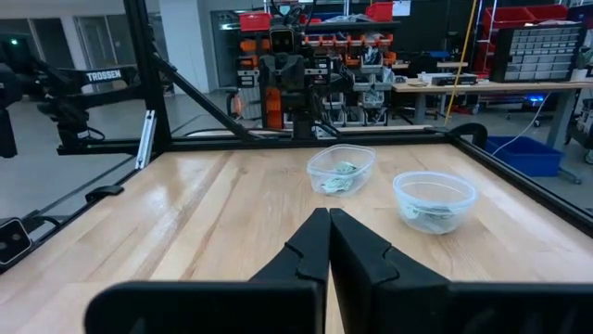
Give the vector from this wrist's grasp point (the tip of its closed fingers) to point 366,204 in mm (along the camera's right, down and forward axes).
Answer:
(97, 37, 364)

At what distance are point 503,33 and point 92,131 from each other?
2.72 metres

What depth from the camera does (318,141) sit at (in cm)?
74.0

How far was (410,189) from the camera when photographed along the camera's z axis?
1.461ft

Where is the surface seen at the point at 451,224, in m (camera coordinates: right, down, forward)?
(0.196, 0.071, 0.381)

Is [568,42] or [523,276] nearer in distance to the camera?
[523,276]

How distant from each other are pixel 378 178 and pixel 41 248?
530mm

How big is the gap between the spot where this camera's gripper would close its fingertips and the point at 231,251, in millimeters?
297

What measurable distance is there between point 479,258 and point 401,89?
202.0 centimetres

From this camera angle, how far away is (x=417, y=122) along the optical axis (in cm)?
255.2

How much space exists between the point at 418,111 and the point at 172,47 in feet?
14.16

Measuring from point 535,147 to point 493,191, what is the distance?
261.5 cm

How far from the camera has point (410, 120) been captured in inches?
159.70

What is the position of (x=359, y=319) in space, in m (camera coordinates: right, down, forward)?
(0.015, 0.036, 0.071)

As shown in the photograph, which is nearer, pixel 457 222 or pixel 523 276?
pixel 523 276

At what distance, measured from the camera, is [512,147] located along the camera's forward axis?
2.66m

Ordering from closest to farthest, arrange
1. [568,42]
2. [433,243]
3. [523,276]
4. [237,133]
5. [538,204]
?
[523,276] → [433,243] → [538,204] → [237,133] → [568,42]

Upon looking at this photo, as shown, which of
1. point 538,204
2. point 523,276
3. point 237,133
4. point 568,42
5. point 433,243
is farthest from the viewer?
point 568,42

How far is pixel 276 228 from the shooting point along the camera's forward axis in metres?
0.42

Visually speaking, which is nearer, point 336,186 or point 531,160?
point 336,186

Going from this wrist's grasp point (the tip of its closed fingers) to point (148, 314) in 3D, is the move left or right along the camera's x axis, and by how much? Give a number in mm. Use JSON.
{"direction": "left", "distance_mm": 29}

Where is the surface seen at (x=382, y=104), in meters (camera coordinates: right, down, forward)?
(0.627, -0.480, 2.231)

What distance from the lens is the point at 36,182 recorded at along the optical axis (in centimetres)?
272.1

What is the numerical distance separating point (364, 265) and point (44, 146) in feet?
16.12

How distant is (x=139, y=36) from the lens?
657mm

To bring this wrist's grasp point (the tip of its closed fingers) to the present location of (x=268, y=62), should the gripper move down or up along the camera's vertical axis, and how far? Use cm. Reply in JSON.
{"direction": "up", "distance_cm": 20.9}

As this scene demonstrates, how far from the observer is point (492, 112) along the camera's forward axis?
172.78 inches
